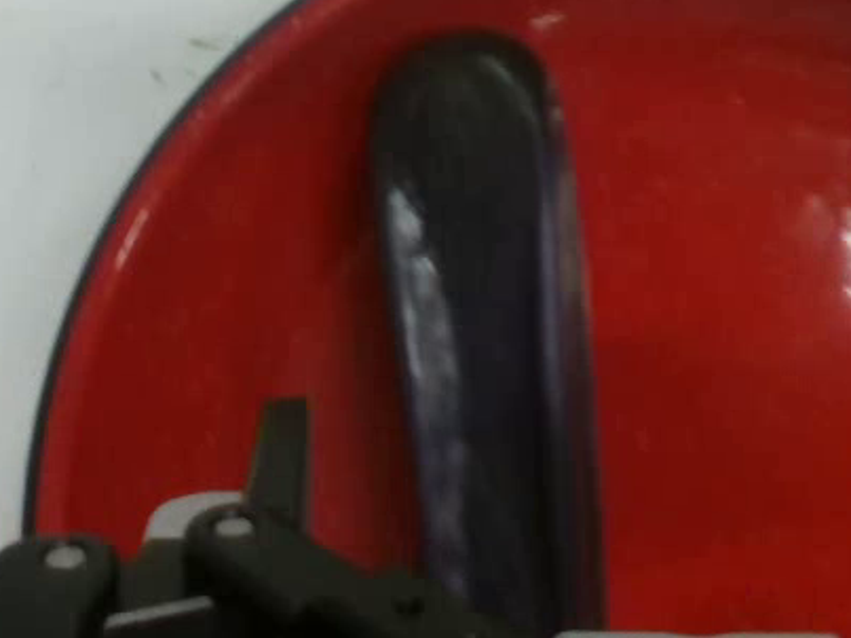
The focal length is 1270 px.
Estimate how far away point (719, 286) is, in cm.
26.2
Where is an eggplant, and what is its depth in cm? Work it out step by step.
Location: (476, 334)
Edge pixels: (396, 351), (587, 327)
Apparent span = sqrt((587 - 396)^2 + (351 - 327)^2) = 193 px
Real span ≈ 3.6 cm
Depth = focal length * real span / apparent span = 1270 * 3.6 / 193 = 23.7 cm
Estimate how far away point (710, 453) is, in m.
0.25
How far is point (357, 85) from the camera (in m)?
0.28
